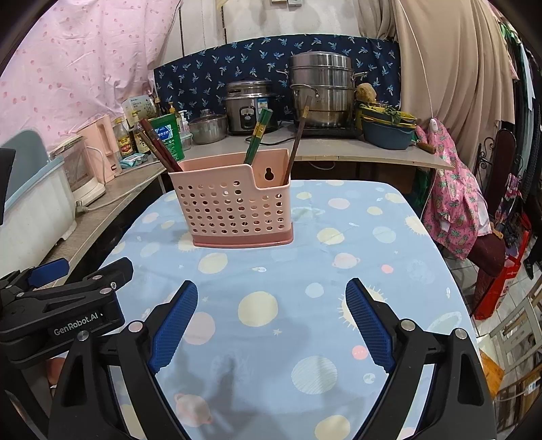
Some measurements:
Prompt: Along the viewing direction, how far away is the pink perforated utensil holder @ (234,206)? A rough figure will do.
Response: Approximately 31 cm.

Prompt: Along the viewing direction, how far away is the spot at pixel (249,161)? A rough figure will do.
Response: Approximately 27 cm.

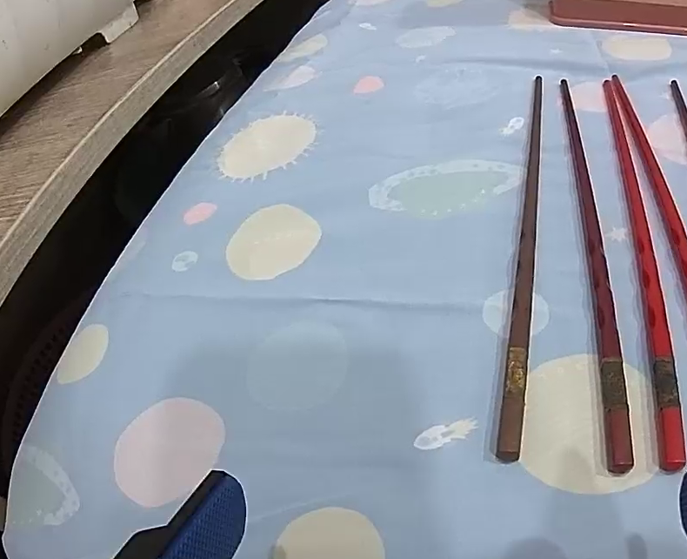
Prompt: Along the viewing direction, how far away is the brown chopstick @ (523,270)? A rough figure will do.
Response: Approximately 20 cm.

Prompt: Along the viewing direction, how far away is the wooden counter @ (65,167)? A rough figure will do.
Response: Approximately 24 cm.

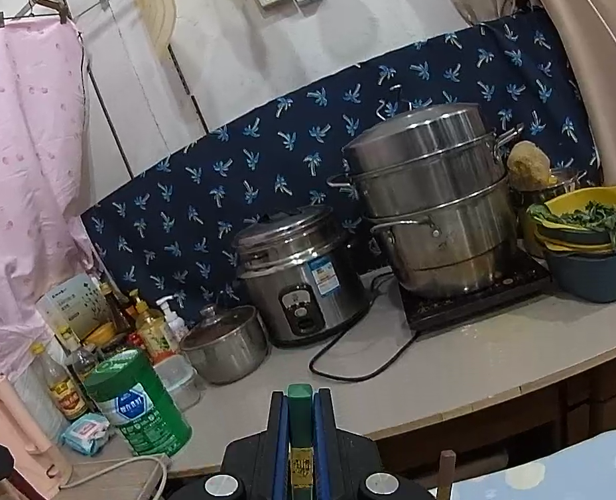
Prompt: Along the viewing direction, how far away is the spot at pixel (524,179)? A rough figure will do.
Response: Approximately 74 cm.

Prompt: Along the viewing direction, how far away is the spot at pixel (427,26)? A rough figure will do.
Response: Approximately 100 cm.

